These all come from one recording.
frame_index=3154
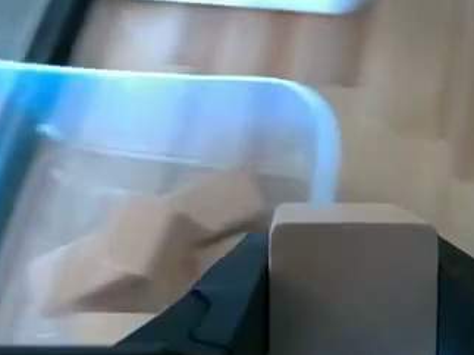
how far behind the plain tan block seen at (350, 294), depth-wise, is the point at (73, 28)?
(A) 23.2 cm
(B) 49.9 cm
(A)

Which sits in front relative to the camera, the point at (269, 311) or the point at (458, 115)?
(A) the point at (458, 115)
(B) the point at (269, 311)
(B)

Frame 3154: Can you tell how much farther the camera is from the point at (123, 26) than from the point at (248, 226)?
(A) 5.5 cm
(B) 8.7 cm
(B)

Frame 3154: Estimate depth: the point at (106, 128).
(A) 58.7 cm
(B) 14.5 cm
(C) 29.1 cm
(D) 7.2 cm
(C)

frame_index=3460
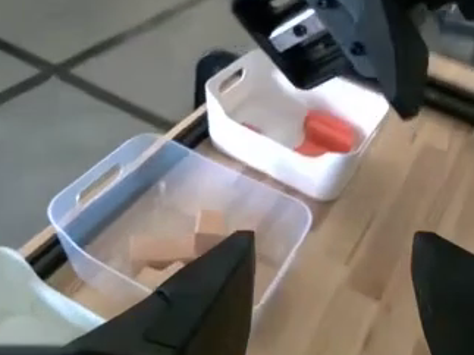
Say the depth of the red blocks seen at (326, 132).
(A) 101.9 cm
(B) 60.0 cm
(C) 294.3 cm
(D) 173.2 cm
(B)

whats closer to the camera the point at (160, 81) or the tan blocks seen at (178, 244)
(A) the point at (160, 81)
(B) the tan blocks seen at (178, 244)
(B)

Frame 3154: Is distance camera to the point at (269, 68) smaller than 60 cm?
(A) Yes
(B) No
(A)

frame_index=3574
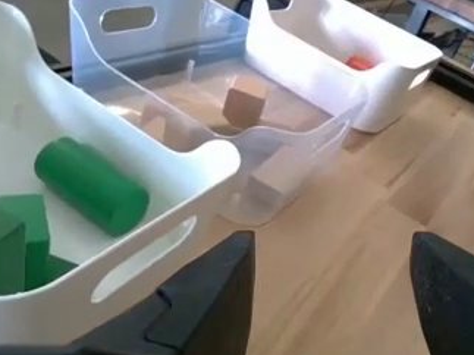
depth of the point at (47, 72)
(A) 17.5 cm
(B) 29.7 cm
(B)

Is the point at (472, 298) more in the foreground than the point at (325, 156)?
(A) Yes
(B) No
(A)

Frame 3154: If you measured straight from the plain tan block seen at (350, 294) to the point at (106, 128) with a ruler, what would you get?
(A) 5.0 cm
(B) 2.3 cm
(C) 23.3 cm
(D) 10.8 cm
(C)

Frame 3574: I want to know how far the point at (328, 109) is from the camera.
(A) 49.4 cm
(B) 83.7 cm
(A)

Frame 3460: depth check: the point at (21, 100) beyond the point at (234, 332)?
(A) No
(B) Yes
(B)

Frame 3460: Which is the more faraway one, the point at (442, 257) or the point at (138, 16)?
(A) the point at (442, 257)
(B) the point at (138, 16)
(B)

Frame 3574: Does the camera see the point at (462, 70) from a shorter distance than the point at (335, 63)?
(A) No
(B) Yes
(A)

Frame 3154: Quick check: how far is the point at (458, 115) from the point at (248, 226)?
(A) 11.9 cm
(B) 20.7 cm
(A)

